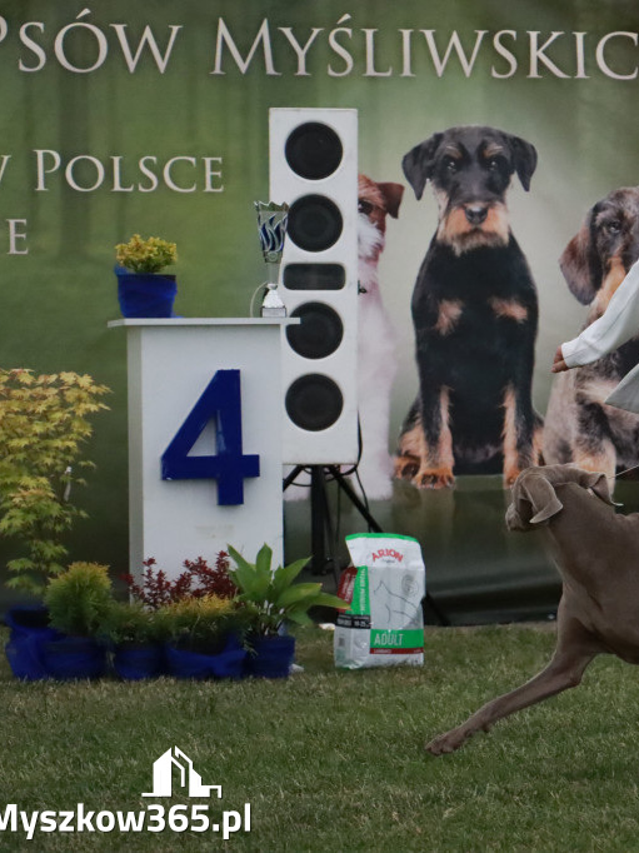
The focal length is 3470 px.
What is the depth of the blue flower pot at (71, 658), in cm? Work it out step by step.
Opposite edges: (44, 657), (105, 657)
True size ≈ 22.5 cm
Apparent size = 105 − 44 = 61 px
Distance = focal length × true size ÷ apparent size = 3470 × 22.5 ÷ 61 = 1279.9 cm
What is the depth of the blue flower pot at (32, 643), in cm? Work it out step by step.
Opposite edges: (30, 604), (30, 681)
True size ≈ 28.2 cm
Apparent size = 681 − 604 = 77 px
Distance = focal length × true size ÷ apparent size = 3470 × 28.2 ÷ 77 = 1270.8 cm
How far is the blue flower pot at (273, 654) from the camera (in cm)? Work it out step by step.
Opposite edges: (247, 656), (294, 656)
True size ≈ 17.5 cm
Apparent size = 294 − 247 = 47 px
Distance = focal length × true size ÷ apparent size = 3470 × 17.5 ÷ 47 = 1292.0 cm
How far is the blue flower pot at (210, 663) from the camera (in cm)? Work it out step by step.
Opposite edges: (165, 660), (246, 657)
True size ≈ 29.8 cm
Apparent size = √((246 − 165)² + (660 − 657)²) = 81 px
Distance = focal length × true size ÷ apparent size = 3470 × 29.8 ÷ 81 = 1276.6 cm
